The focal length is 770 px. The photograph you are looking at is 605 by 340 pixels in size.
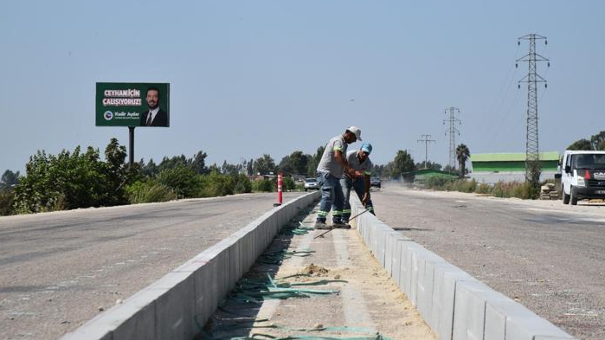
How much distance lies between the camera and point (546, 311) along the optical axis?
6.47 meters

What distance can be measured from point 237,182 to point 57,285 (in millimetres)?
64631

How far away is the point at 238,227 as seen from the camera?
1646 centimetres

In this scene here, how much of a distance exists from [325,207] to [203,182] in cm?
4652

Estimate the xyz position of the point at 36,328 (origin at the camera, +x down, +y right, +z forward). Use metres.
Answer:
(1.17, -1.96, 5.66)

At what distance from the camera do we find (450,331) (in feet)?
16.4

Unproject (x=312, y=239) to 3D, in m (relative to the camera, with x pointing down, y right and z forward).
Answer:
(1.27, 0.19, 14.01)

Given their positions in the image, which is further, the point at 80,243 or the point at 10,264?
the point at 80,243

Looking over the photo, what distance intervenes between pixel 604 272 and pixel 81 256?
6916mm

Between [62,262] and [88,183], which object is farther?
[88,183]

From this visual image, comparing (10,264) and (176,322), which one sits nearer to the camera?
(176,322)

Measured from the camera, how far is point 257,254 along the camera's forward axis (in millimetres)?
10611

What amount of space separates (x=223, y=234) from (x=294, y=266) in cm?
505

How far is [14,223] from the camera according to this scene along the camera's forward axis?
1997 centimetres

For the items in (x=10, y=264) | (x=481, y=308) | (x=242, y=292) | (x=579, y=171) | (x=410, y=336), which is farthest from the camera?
(x=579, y=171)

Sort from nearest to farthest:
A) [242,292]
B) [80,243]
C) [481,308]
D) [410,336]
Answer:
1. [481,308]
2. [410,336]
3. [242,292]
4. [80,243]

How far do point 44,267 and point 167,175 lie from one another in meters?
41.3

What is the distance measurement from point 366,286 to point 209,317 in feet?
7.68

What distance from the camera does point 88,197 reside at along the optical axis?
33.8m

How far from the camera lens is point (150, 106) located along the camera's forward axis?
52607mm

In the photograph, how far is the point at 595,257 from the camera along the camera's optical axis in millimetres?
10967

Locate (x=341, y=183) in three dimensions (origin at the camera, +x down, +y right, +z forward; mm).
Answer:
(273, 767, 15091)

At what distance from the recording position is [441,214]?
22889 mm
